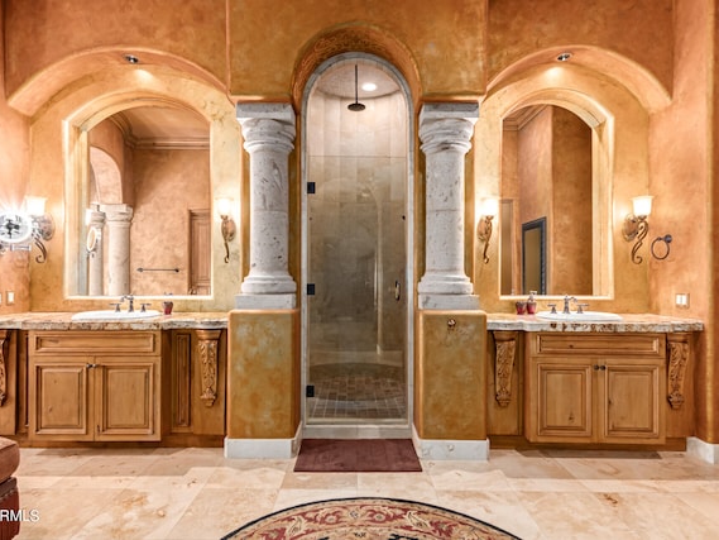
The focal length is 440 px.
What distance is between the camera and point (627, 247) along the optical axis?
387cm

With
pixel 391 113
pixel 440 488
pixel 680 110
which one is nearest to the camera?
pixel 440 488

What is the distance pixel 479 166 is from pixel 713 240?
1.78 meters

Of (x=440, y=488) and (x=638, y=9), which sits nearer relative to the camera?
(x=440, y=488)

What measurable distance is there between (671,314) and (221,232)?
3.80 metres

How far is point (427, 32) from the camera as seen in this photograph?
10.6 ft

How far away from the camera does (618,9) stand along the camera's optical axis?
3551mm

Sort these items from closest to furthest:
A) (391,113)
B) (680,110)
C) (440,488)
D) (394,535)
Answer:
(394,535)
(440,488)
(680,110)
(391,113)

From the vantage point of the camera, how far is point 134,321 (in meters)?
3.24

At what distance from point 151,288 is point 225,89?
1831mm

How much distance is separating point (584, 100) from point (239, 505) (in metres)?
4.21

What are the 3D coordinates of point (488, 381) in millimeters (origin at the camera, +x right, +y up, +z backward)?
(987, -852, -3372)

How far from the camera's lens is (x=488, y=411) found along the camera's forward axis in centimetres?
339

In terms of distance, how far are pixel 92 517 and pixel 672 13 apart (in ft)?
17.8

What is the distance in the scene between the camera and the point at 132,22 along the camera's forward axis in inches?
137

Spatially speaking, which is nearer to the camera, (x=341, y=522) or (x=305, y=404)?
(x=341, y=522)

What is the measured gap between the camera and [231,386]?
3.19 m

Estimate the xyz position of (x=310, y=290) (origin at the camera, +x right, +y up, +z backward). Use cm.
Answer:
(-43, -18, -380)

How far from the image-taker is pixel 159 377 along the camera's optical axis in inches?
128

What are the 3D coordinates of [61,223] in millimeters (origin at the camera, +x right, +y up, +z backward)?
(-2675, 419, -3908)

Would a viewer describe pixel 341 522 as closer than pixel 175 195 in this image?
Yes

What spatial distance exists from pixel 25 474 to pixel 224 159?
2.74 meters

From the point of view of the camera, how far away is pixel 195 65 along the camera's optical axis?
3506 mm
